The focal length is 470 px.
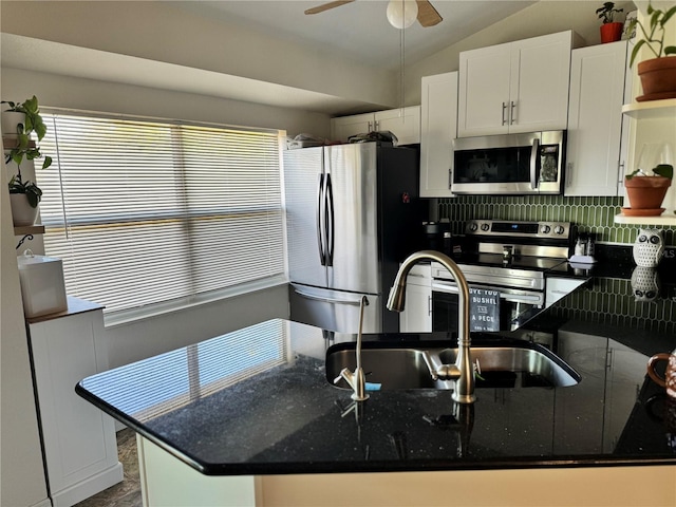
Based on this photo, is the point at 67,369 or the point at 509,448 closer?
the point at 509,448

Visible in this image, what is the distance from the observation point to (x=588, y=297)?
230 centimetres

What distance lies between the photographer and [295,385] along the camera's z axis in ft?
4.50

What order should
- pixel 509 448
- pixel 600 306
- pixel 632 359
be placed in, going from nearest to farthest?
pixel 509 448, pixel 632 359, pixel 600 306

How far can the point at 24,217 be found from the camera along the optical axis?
85.2 inches

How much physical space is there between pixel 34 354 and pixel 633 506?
7.75 ft

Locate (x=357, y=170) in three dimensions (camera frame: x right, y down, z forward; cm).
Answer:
(15, -63, 355)

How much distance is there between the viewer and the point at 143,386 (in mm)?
1414

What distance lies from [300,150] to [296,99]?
1.32 ft

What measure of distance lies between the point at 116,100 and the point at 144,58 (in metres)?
0.63

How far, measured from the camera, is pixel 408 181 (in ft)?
12.5

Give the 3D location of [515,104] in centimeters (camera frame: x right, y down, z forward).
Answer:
(127, -107, 333)

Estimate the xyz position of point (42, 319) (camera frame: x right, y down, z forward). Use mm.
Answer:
(-1386, 310, 2188)

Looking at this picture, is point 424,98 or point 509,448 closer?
point 509,448

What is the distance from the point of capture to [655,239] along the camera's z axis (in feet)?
9.97

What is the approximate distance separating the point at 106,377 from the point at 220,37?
218 centimetres

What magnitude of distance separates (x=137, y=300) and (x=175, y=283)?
1.01 ft

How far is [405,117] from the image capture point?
3967mm

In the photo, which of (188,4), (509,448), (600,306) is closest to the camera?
(509,448)

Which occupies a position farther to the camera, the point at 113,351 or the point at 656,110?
the point at 113,351

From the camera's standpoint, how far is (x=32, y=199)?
2174 mm

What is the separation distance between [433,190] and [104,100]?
97.4 inches

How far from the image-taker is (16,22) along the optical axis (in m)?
2.06
